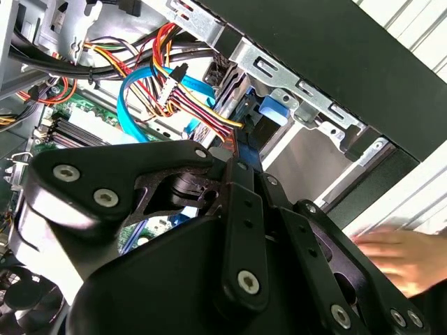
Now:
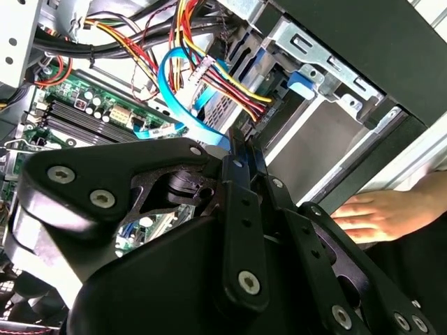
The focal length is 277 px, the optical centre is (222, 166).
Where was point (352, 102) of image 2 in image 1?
[333, 131]
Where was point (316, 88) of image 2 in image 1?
[291, 114]
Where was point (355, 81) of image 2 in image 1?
[330, 108]
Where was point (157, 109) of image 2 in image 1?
[158, 130]
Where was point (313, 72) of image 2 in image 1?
[286, 97]
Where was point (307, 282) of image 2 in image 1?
on the gripper
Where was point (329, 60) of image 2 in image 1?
[298, 84]
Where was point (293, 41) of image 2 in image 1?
[257, 64]
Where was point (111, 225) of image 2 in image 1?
on the gripper
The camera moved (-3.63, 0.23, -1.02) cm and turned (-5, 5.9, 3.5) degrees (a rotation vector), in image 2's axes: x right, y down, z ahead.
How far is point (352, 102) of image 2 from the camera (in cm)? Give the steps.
In image 1: (333, 131)
Lens distortion: small
Corrected for the turn = (333, 131) rotated by (5, -5.9, -3.5) degrees = (300, 102)
Shift in x = 300 - 352 = -52 px
Pixels from centre = 300 - 222 = 78 px
Depth = (focal length * move right - pixels from centre * move ahead) / shift = (277 * (-3.63) - 78 * (-1.02)) / (-52) = (-1005.51 - (-79.56)) / (-52) = -925.95 / (-52) = 17.8 cm
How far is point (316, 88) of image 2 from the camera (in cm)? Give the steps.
In image 1: (291, 114)
Lens distortion: small
Corrected for the turn = (291, 114) rotated by (5, -5.9, -3.5) degrees = (258, 86)
Shift in x = 258 - 316 = -58 px
Pixels from centre = 258 - 222 = 36 px
Depth = (focal length * move right - pixels from centre * move ahead) / shift = (277 * (-3.63) - 36 * (-1.02)) / (-58) = (-1005.51 - (-36.72)) / (-58) = -968.79 / (-58) = 16.7 cm
